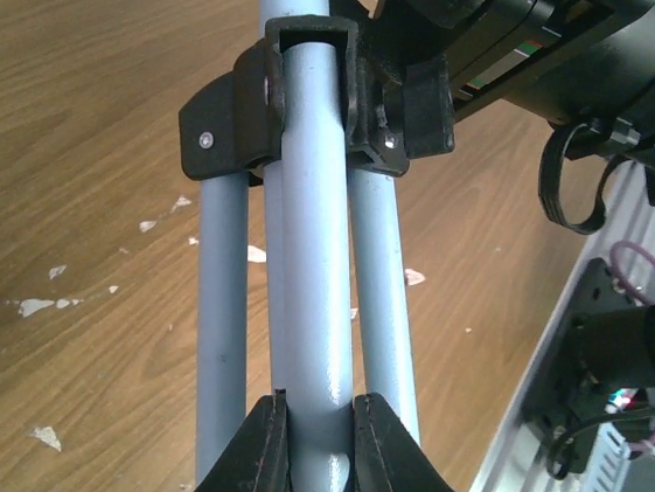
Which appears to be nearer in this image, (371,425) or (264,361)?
(371,425)

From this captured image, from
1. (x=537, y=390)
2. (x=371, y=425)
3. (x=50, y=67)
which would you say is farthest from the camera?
(x=537, y=390)

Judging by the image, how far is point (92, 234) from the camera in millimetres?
230

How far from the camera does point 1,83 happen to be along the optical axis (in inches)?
9.08

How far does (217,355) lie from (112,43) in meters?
0.23

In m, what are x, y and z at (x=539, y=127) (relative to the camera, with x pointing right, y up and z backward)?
(0.220, 0.122, -0.478)

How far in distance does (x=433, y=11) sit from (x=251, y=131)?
0.176ft

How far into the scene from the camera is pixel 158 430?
0.715 feet

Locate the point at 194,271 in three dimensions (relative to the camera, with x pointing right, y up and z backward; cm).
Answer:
(-7.3, -1.4, -25.1)

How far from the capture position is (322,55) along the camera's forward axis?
9.6 cm

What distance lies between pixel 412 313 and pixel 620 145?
0.19 meters

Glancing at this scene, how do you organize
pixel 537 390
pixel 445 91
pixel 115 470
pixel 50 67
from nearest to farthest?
pixel 445 91, pixel 115 470, pixel 50 67, pixel 537 390

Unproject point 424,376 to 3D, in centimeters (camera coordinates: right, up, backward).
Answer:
(6.5, -8.8, -30.7)

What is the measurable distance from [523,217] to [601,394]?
16.1 cm

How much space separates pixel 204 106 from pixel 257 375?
16.8cm

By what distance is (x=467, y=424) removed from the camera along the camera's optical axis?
12.34 inches

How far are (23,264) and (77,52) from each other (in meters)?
0.13

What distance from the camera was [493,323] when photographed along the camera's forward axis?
356mm

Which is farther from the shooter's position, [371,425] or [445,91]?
[445,91]

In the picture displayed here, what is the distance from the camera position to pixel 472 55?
12.4 cm

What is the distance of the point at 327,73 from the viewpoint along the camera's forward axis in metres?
0.10

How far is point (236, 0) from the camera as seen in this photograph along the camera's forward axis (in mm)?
325
